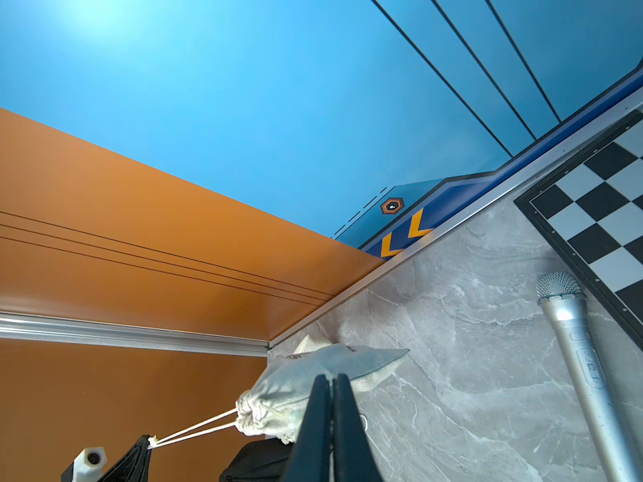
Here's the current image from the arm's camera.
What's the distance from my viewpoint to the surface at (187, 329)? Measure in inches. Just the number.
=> 34.1
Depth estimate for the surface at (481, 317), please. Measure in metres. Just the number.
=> 0.427
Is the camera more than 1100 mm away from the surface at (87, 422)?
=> nope
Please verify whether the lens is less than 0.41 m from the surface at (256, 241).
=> nope
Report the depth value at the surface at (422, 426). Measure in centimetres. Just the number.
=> 45.7
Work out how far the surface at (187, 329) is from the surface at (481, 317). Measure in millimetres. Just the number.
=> 818
